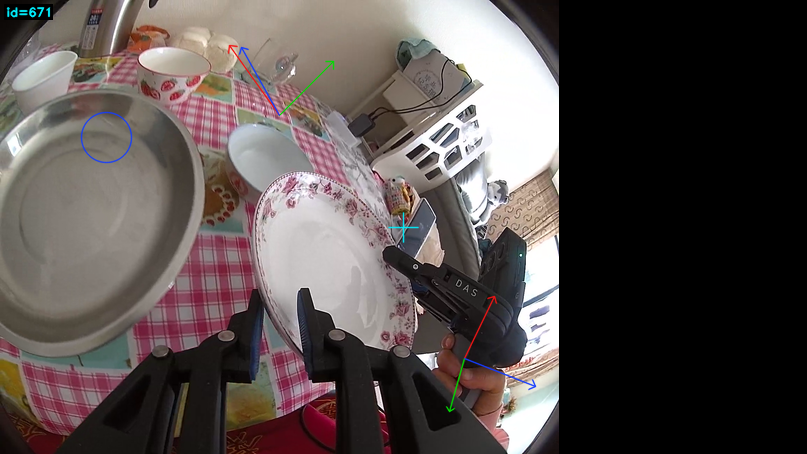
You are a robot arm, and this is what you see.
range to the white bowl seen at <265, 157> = 10.2 inches
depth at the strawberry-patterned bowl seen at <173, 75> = 7.1 inches
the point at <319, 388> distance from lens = 7.9 inches
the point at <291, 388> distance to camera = 7.3 inches
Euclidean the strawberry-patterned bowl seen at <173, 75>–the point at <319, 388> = 16.3 inches
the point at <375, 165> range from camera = 21.4 inches
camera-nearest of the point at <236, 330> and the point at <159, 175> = The point at <236, 330>
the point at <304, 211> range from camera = 7.5 inches
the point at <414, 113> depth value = 17.9 inches
